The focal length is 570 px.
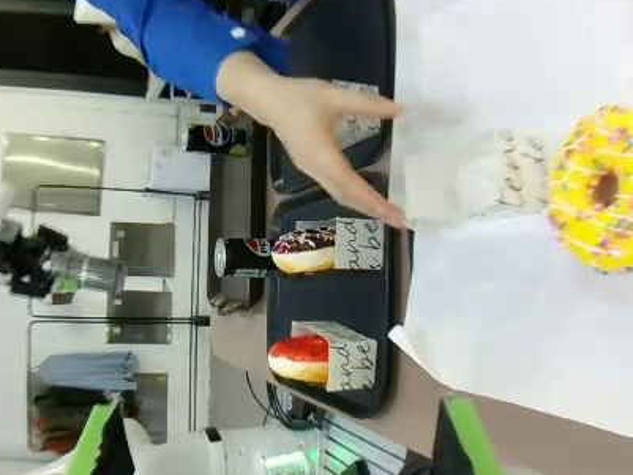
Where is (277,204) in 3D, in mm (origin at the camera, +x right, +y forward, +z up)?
(-60, 867, 51)

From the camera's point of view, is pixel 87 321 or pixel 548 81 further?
pixel 87 321

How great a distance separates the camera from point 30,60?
4.01 metres

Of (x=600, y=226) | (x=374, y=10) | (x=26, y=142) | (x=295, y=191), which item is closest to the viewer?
(x=600, y=226)

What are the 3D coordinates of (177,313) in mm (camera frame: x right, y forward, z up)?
(-1073, 4312, -587)

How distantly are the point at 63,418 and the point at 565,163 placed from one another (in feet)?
14.33

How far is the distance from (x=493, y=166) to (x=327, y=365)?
29.5 cm

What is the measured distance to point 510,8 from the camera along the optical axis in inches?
15.86

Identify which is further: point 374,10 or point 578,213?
point 374,10

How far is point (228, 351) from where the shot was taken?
1.05 meters

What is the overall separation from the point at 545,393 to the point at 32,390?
4.30m

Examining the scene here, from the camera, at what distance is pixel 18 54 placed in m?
3.98

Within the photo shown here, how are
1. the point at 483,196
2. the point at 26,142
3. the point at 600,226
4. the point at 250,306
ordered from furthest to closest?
the point at 26,142 > the point at 250,306 > the point at 483,196 > the point at 600,226

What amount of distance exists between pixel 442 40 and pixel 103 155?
13.547 feet

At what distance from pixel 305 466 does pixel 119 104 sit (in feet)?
12.63

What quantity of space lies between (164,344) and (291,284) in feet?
12.14

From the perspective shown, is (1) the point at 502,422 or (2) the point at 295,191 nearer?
(1) the point at 502,422

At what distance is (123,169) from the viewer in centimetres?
423.2

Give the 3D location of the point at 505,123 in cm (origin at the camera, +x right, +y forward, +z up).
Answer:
(14.2, 40.6, 8.5)

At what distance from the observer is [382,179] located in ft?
1.94

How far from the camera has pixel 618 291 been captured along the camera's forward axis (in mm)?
309

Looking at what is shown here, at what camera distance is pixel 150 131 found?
431.9 cm

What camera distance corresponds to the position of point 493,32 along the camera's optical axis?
419 mm
